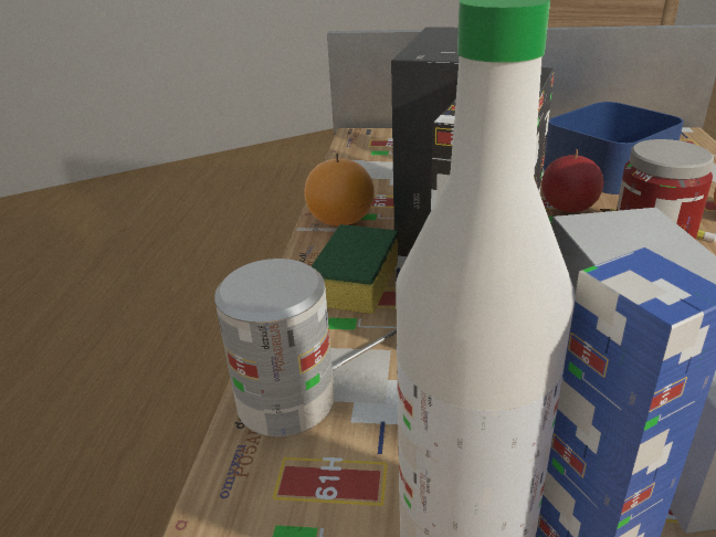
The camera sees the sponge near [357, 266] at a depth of 554 mm.
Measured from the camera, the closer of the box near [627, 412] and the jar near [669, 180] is the box.
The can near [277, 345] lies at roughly 387 mm from the camera.
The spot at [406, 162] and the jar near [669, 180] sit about 251 mm from each other.
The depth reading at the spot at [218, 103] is 2747 mm.
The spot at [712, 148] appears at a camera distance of 863 mm.
